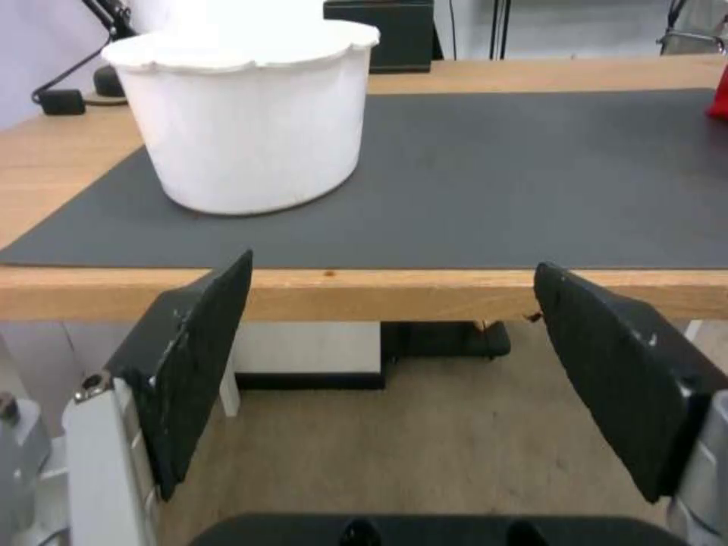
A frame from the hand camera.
What is the depth value of the bowl @ (246, 114)?
=> That's 26.6 cm.
The spot at (499, 80) vs the spot at (199, 343): how much deeper into the scene is the first?
=> 56.2 cm.
Give me the direct distance from the spot at (434, 395) to the bowl @ (246, 114).
=> Best guess: 103.2 cm.
